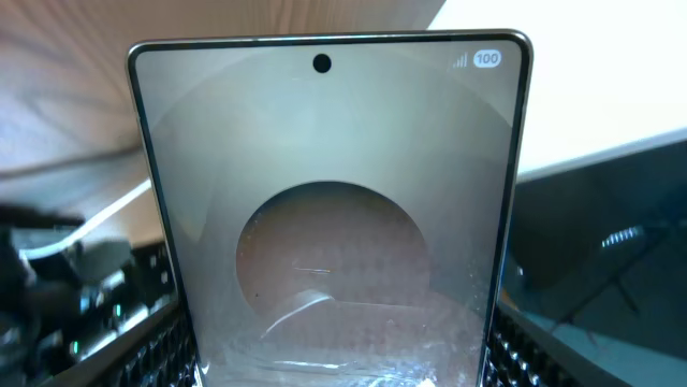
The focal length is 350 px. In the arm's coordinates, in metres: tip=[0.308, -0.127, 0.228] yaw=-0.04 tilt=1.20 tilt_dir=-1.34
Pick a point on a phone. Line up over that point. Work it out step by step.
Phone: pixel (327, 299)
Spot straight below the gripper: (342, 317)
Error right in the picture ≈ 0.003 m
Error up in the picture ≈ 0.011 m
Picture right, in the arm's axes = (cos(yaw), sin(yaw)) = (cos(-0.04), sin(-0.04)) = (0.999, -0.040)
Picture up, in the arm's axes = (-sin(yaw), cos(yaw)) = (0.040, 0.999)
Move = error right * picture right + error up * picture up = 0.003 * (0.999, -0.040) + 0.011 * (0.040, 0.999) = (0.003, 0.011) m
New position = tip + move = (0.308, -0.127) + (0.003, 0.011) = (0.311, -0.116) m
Distance to move = sqrt(0.003^2 + 0.011^2) = 0.011 m
Already lined up (within 0.02 m)? 0.011 < 0.02, so yes
